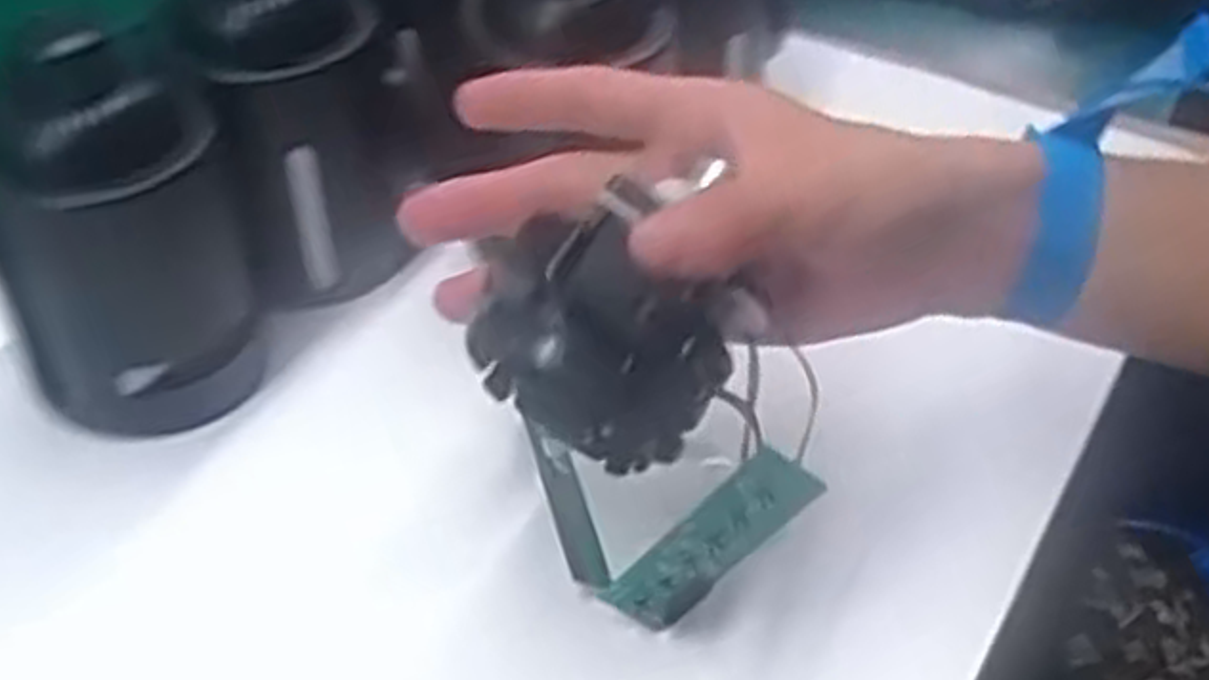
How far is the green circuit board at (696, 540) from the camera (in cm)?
37.6
